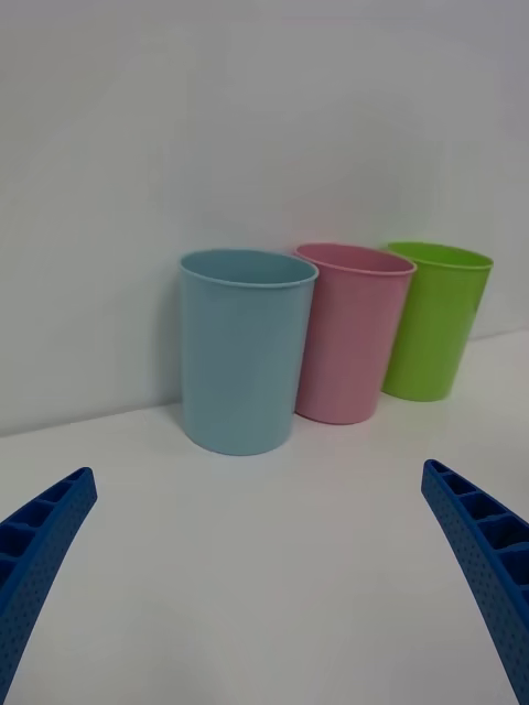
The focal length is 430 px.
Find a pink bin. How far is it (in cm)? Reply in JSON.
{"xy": [347, 332], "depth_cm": 55.1}
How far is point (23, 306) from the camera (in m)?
0.494
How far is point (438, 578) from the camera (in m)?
0.398
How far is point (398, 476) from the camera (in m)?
0.528
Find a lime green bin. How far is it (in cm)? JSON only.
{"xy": [438, 317], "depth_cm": 62.9}
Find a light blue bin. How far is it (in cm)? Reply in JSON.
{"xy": [246, 349], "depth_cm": 47.2}
